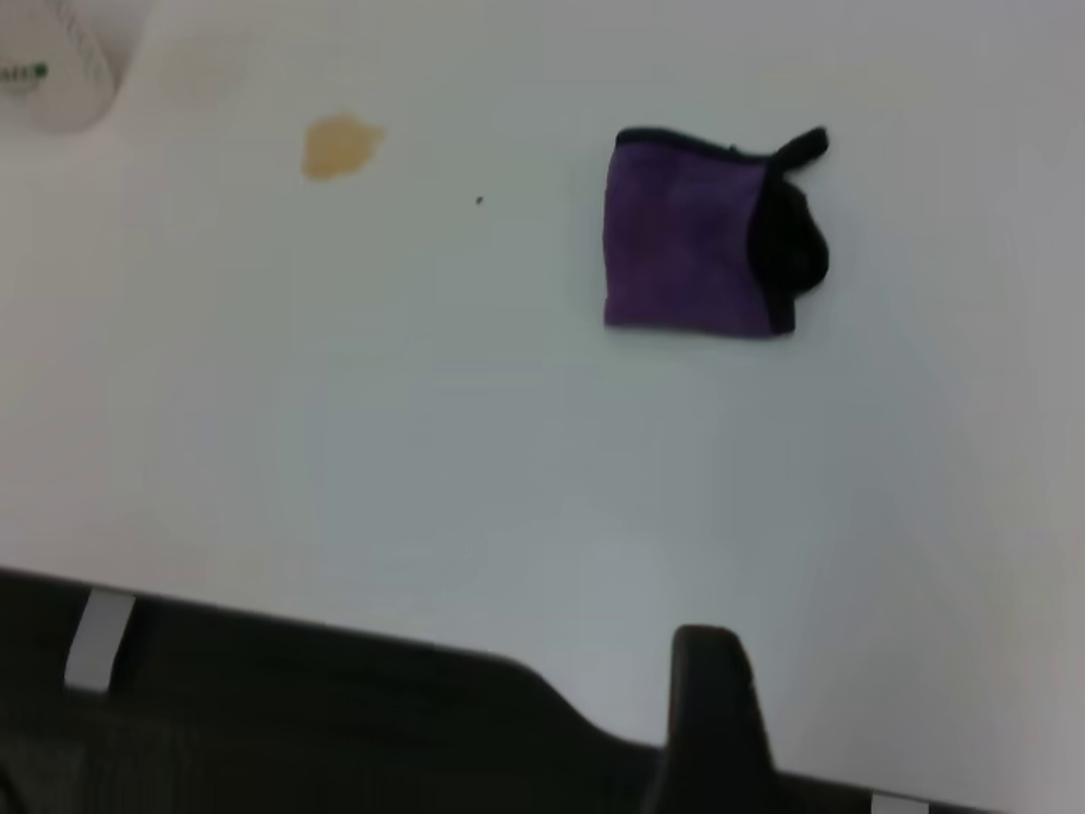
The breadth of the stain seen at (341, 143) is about 4.1 centimetres.
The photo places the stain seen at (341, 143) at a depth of 59.2 centimetres.
